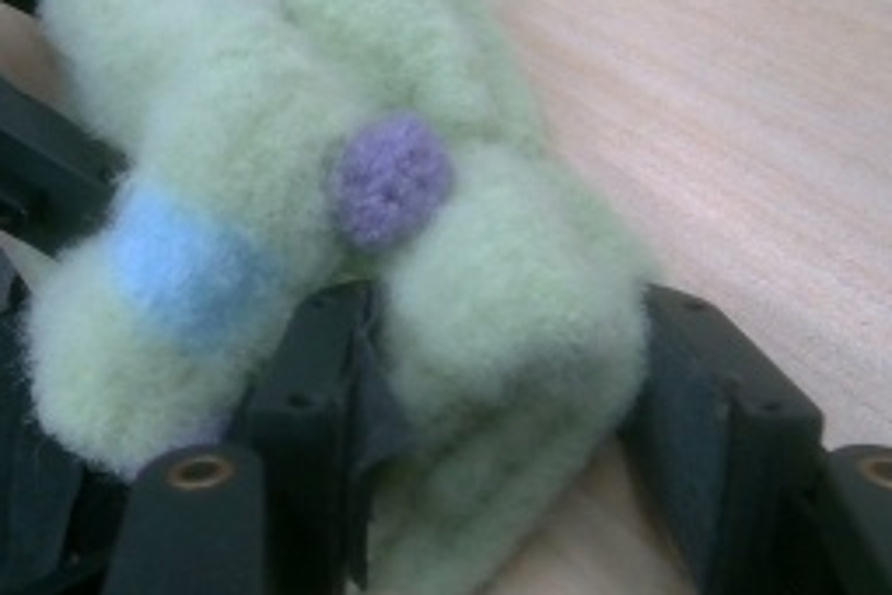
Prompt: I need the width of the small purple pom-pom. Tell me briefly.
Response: roughly 1.4 centimeters

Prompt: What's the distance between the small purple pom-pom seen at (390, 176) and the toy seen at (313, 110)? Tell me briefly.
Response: Just about 1.2 centimeters.

